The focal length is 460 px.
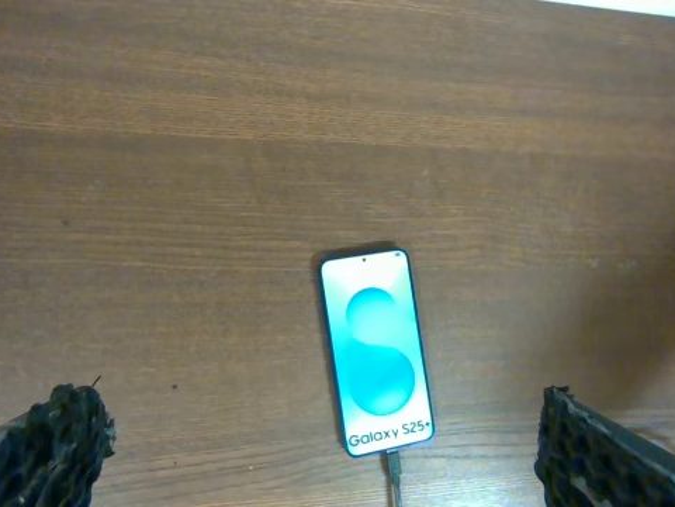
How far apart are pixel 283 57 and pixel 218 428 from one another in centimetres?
30.2

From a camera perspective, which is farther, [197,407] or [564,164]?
[564,164]

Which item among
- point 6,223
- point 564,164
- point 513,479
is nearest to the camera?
point 6,223

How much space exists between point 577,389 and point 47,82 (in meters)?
0.510

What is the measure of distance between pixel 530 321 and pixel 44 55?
0.453m

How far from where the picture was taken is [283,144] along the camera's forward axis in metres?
0.373

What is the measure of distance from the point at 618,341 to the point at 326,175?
0.314m

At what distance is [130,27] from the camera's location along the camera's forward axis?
0.353 meters

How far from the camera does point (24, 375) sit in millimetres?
320

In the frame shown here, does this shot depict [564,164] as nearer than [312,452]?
No

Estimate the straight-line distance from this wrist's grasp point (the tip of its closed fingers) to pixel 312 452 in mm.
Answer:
293

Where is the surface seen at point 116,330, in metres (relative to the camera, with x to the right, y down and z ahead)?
(-0.164, 0.057, 0.336)

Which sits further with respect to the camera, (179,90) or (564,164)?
(564,164)

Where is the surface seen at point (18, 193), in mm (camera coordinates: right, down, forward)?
(-233, -44, 328)

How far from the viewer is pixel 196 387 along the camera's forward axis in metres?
0.345

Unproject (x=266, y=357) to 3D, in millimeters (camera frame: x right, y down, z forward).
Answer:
(-56, 81, 358)

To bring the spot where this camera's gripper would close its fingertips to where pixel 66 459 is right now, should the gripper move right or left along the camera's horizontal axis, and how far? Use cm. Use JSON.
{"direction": "left", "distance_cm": 4.6}

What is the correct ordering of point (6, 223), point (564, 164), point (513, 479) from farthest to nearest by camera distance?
point (564, 164)
point (513, 479)
point (6, 223)

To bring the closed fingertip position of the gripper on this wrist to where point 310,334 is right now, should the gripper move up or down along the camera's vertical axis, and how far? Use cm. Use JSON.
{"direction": "down", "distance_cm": 3.1}

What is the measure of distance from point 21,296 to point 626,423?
1.716 feet

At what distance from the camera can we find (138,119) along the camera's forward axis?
1.148 ft

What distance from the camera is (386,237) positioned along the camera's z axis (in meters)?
0.387

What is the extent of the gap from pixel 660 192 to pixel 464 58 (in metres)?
0.238

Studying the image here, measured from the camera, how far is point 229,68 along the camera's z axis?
1.208 feet

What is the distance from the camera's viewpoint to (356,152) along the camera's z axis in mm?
386

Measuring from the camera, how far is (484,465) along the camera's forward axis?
1.283ft

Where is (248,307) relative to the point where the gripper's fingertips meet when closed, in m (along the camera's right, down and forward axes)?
(-0.068, 0.009, 0.262)
